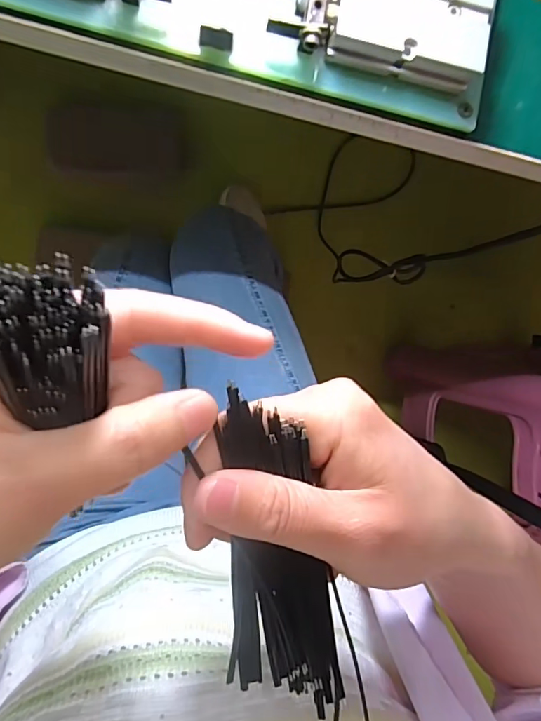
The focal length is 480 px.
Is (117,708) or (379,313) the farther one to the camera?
(379,313)

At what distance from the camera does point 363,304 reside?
101.3 centimetres

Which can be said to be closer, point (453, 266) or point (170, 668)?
point (170, 668)

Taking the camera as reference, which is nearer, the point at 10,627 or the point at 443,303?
the point at 10,627

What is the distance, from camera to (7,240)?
0.924m

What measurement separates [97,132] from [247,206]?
34.0 cm

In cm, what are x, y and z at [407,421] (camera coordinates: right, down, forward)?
(25.4, 11.3, 89.5)

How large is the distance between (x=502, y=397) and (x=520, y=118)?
0.535 metres

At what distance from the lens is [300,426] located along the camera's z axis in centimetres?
15.2

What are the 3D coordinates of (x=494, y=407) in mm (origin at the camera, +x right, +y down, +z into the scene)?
(334, 71, 718)

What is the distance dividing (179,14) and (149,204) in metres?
0.871

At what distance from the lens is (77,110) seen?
3.039 feet

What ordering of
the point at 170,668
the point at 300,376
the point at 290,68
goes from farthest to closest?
the point at 300,376
the point at 290,68
the point at 170,668

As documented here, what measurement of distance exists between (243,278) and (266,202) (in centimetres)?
64.2

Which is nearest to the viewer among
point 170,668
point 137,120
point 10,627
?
point 170,668

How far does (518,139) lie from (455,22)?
7.4cm

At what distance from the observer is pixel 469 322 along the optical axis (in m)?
1.040

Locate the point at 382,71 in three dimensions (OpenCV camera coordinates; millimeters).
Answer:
(56, -144, 241)

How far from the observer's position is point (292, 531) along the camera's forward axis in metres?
0.140

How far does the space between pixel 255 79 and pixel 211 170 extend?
848mm

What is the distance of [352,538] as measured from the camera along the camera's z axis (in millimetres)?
141

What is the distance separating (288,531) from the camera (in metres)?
0.140

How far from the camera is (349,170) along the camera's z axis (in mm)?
976
